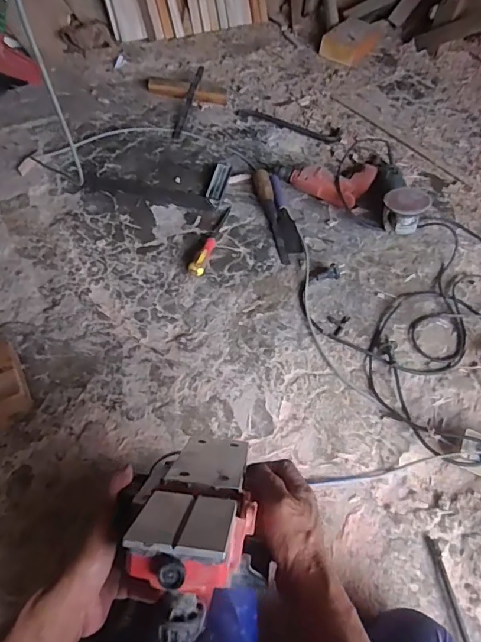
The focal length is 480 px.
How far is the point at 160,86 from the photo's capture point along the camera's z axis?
1.410 metres

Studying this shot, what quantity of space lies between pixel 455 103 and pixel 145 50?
1.011 meters

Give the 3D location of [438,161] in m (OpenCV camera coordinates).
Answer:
(0.538, -0.433, 1.293)

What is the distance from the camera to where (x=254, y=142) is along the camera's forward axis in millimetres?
1292

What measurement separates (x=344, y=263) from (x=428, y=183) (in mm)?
392

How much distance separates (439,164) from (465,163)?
78mm

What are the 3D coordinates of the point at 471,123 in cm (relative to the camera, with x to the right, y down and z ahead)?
(69.8, -59.8, 143.8)

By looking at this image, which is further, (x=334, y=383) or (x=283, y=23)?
(x=283, y=23)

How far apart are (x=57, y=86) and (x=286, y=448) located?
122.4 centimetres

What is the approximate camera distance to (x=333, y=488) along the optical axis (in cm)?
76.7

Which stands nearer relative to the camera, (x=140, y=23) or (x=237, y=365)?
(x=237, y=365)

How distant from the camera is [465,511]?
77.5cm

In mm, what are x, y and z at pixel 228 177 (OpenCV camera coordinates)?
(-30, -356, 1180)

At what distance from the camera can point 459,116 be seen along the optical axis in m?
1.462

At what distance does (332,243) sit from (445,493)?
1.853ft

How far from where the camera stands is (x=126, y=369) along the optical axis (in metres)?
0.857

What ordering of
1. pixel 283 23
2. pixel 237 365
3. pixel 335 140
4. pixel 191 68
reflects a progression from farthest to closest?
1. pixel 283 23
2. pixel 191 68
3. pixel 335 140
4. pixel 237 365

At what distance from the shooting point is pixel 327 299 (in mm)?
981

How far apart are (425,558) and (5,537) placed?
625 mm

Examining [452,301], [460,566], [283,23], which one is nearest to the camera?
[460,566]

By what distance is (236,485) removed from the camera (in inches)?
18.32

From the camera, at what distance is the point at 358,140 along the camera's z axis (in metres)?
1.322
